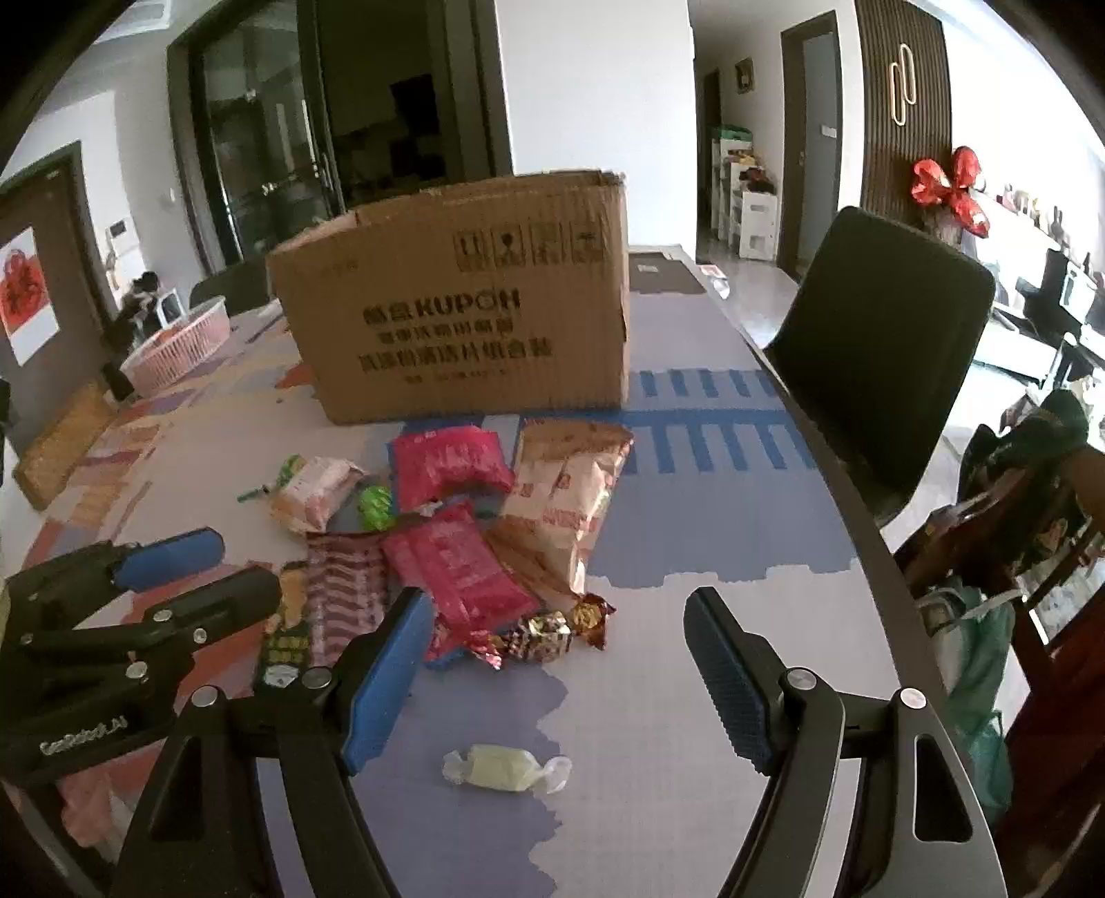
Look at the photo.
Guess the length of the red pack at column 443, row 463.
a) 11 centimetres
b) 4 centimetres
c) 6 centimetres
c) 6 centimetres
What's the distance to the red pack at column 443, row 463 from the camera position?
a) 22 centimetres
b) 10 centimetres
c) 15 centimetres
a) 22 centimetres
